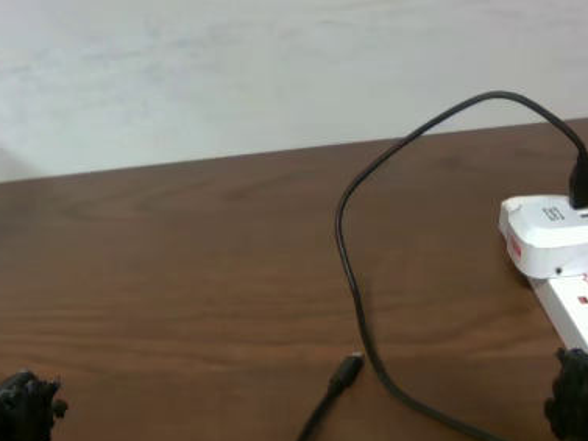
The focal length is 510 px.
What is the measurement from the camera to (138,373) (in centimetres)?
33.6

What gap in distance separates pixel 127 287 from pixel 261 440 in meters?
0.200

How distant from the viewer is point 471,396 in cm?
28.3

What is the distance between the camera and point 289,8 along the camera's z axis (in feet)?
1.764

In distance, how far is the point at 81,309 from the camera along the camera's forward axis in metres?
0.406

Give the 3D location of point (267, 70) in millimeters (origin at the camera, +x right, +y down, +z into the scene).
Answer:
(-30, -168, 572)

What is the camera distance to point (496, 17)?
532 millimetres

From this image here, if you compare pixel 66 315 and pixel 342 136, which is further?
pixel 342 136

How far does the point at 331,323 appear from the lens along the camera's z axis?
1.152ft

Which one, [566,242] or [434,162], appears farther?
[434,162]

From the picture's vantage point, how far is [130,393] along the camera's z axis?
0.322 m

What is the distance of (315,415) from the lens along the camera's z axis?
28.5 cm

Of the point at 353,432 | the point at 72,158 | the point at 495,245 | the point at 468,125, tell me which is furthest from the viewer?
the point at 72,158

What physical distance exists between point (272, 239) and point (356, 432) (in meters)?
0.212

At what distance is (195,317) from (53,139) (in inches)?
15.05

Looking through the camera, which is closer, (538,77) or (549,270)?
(549,270)

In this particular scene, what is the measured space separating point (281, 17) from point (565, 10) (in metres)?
0.294

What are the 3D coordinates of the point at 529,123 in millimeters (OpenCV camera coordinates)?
(269, -110, 582)

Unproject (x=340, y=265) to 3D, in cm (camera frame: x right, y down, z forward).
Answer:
(3.7, 3.6, 40.6)

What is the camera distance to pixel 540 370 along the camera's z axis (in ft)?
0.957

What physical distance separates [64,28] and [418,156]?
0.416 metres

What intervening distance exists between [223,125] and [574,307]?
430 mm

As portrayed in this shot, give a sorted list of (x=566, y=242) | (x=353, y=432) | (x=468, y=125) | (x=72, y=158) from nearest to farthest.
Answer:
(x=353, y=432) → (x=566, y=242) → (x=468, y=125) → (x=72, y=158)
